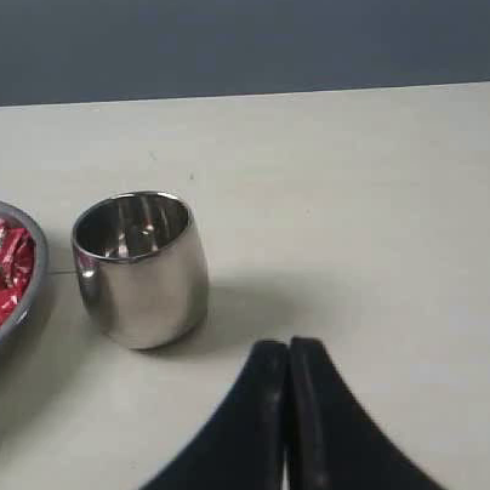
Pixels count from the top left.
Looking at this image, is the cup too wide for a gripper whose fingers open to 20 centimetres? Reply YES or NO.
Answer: NO.
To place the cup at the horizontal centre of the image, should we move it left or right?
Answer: Right.
